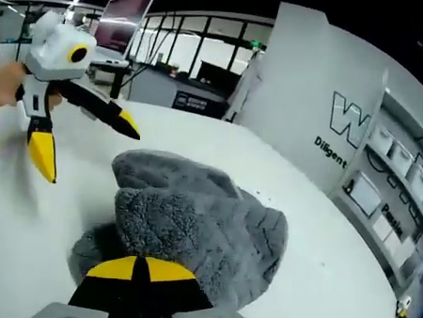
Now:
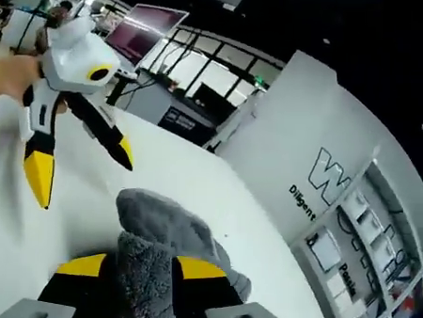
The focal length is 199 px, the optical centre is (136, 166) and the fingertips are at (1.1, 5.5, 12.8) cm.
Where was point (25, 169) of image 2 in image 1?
[30, 156]
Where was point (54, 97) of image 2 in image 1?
[43, 87]
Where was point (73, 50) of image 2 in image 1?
[49, 41]
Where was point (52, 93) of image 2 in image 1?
[41, 84]
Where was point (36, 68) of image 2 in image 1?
[21, 68]
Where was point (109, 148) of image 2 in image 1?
[112, 123]
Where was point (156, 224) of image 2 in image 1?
[153, 174]
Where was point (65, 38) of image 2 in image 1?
[38, 33]
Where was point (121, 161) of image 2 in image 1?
[126, 132]
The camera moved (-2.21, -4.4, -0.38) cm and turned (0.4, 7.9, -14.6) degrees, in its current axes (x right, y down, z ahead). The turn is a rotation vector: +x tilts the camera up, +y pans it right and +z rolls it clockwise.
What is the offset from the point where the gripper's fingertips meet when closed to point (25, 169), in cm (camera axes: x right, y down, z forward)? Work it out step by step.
Same point in image 1: (30, 156)
Lens distortion: too large to triangulate
Depth by eye ≈ 17.3 cm
Right of the camera ≈ -10.8 cm
Down from the camera ≈ 0.3 cm
Offset = (right, down, depth) - fingertips = (-10.8, 0.3, 17.3) - (1.1, 5.5, 12.8) = (-11.9, -5.2, 4.5) cm
Would closing now pinch that exact spot? no
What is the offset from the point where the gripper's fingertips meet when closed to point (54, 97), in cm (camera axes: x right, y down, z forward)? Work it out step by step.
Same point in image 1: (43, 87)
Lens distortion: too large to triangulate
Depth by eye ≈ 21.1 cm
Right of the camera ≈ -9.8 cm
Down from the camera ≈ -8.2 cm
Offset = (right, down, depth) - fingertips = (-9.8, -8.2, 21.1) - (1.1, 5.5, 12.8) = (-10.9, -13.7, 8.3) cm
Would closing now pinch that exact spot? no
